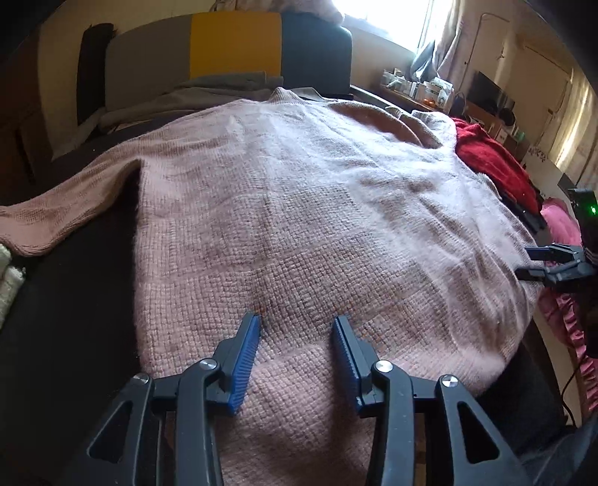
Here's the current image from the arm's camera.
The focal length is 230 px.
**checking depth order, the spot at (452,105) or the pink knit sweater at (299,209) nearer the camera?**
The pink knit sweater at (299,209) is in front.

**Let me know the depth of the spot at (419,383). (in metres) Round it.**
About 0.07 m.

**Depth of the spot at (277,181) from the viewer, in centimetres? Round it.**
Roughly 20 cm from the viewpoint.

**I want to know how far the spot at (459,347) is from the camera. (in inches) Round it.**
Close to 5 in.

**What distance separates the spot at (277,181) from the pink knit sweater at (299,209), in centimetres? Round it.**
4 cm or so.

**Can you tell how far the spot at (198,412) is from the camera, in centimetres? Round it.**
Looks like 5 cm.

